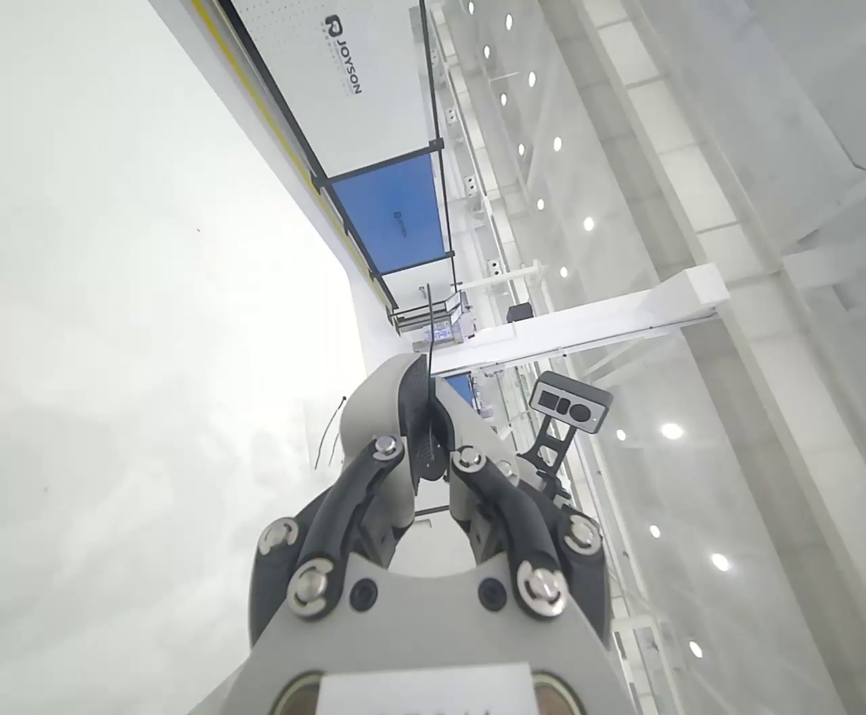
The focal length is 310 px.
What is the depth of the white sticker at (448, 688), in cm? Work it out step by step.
True size ≈ 3.3 cm
Edges: (320, 688), (532, 688)
Apparent size = 532 - 320 = 212 px
Depth = focal length · true size / apparent size = 310 · 3.3 / 212 = 4.8 cm
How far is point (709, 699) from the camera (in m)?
3.068
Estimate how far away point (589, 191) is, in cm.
374.2
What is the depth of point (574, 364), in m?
4.812
